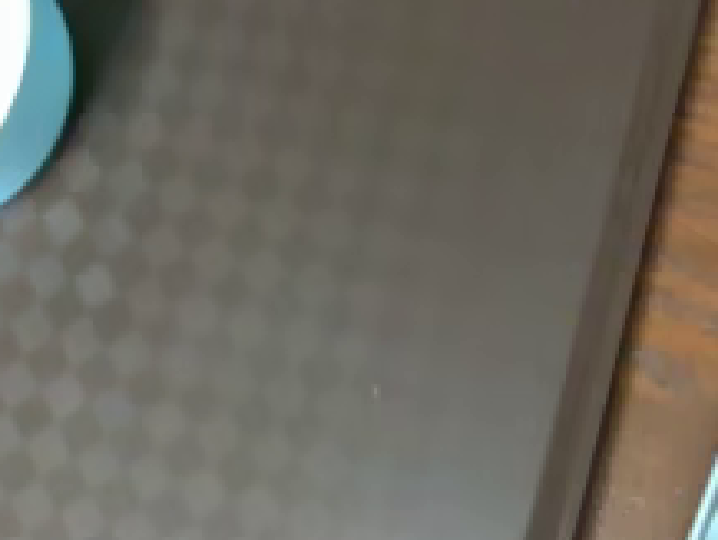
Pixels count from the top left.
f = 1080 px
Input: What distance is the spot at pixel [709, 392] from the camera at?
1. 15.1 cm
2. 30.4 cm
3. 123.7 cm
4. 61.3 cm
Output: 2.
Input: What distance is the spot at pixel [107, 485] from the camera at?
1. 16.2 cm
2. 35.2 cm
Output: 2.
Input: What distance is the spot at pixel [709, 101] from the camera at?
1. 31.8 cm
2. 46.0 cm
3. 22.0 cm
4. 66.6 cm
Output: 1.
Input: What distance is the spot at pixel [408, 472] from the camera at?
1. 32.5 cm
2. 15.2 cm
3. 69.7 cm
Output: 1.
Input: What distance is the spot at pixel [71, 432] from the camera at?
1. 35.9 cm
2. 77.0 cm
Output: 1.
